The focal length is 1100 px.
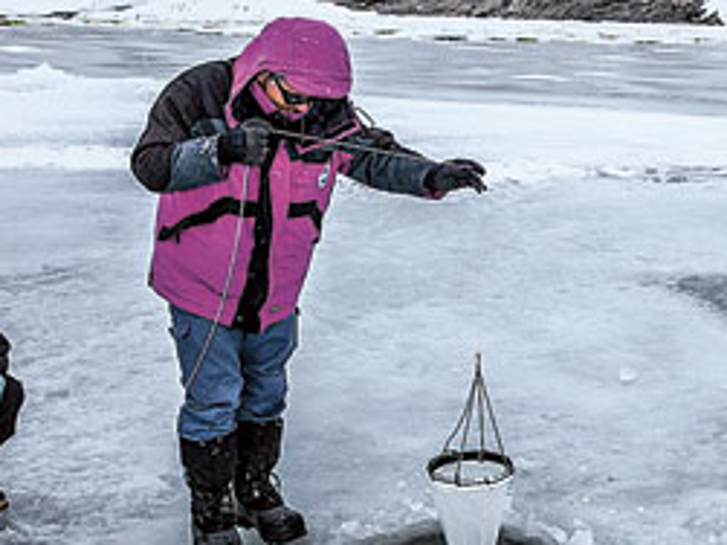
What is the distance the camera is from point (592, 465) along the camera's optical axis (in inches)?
142

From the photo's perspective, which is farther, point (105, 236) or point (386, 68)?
point (386, 68)

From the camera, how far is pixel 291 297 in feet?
10.1

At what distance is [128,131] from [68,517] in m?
9.00

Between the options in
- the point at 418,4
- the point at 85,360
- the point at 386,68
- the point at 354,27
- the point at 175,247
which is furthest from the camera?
the point at 418,4

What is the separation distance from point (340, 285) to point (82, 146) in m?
5.58

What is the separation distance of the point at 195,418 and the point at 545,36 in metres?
38.6

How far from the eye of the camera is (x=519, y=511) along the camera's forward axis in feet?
10.9

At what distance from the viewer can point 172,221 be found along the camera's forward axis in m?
2.94

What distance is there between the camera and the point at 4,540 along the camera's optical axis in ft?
10.8

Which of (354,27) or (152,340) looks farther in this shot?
(354,27)

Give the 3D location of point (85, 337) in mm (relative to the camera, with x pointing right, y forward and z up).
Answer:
(-1168, 5004, -273)

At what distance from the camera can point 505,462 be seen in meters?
2.83

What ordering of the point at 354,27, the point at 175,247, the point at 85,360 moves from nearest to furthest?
1. the point at 175,247
2. the point at 85,360
3. the point at 354,27

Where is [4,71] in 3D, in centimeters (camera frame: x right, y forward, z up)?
(-626, 2069, 360)

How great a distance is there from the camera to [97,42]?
32853mm

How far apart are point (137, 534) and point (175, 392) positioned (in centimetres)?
109

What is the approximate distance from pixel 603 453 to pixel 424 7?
4972 centimetres

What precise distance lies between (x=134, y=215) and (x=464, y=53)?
22.0 metres

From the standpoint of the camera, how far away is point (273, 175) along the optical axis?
113 inches

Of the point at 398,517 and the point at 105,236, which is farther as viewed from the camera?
the point at 105,236

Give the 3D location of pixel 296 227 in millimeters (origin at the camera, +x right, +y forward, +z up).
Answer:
(-168, 2976, 120)

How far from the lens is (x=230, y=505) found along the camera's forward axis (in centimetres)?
335
